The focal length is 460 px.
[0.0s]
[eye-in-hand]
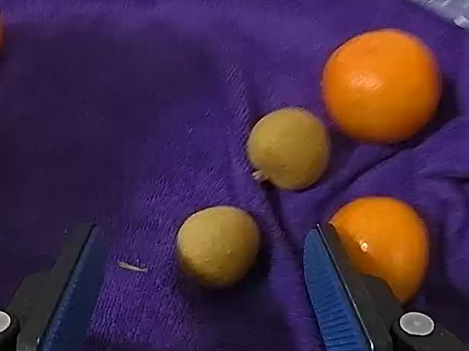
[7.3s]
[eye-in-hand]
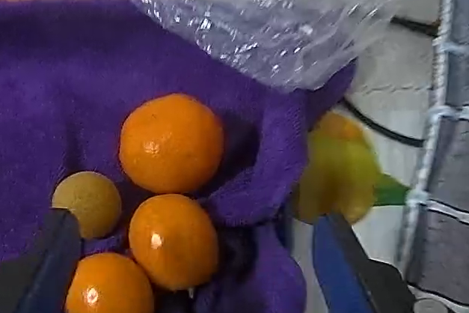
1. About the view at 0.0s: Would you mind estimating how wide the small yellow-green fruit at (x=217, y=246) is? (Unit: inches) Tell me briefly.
Around 1 inch, I'd say.
